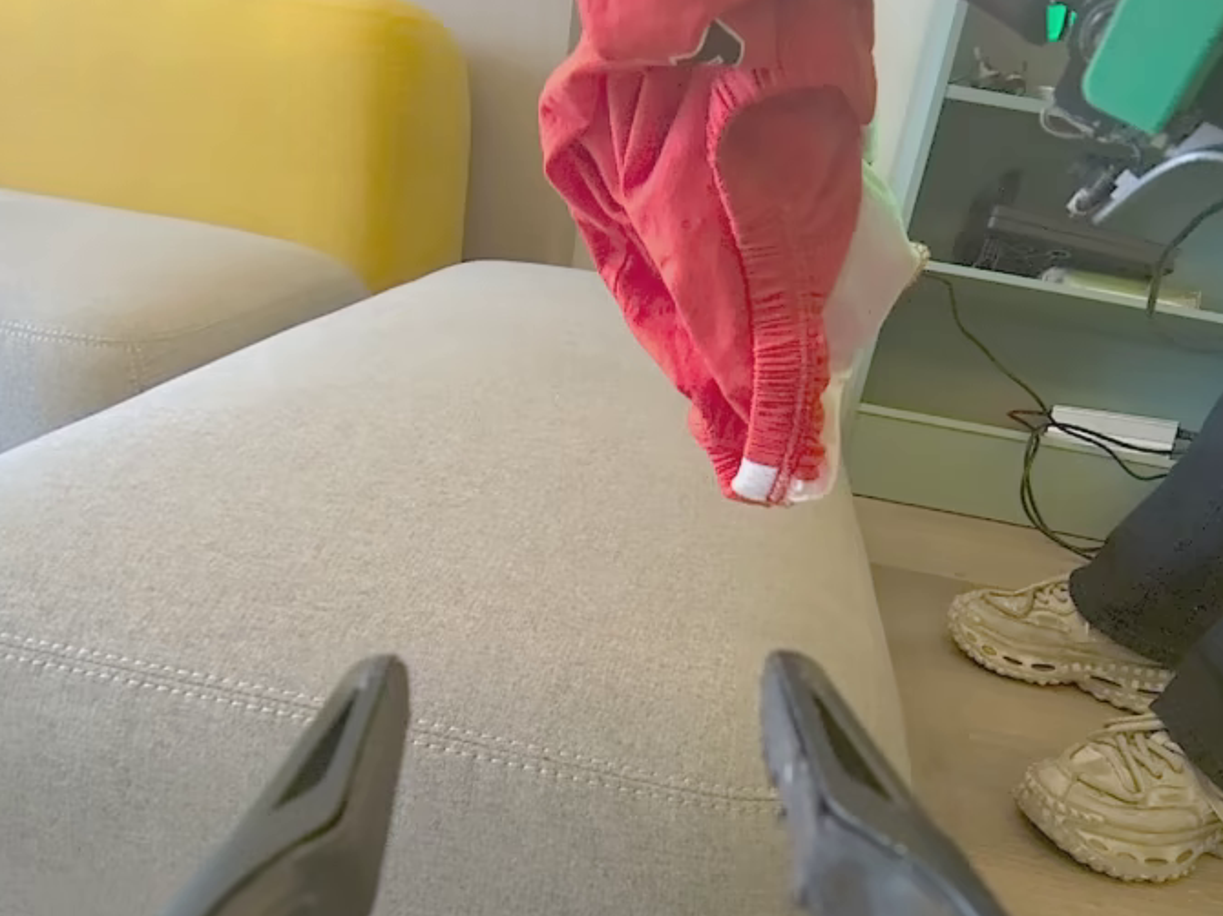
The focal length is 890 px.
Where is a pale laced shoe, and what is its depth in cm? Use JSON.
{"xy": [1118, 800], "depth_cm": 83.7}
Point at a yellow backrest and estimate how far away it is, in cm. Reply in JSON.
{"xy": [218, 97], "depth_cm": 117.1}
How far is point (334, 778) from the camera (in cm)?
8.6
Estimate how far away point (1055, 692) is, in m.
1.132
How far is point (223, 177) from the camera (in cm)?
120.1
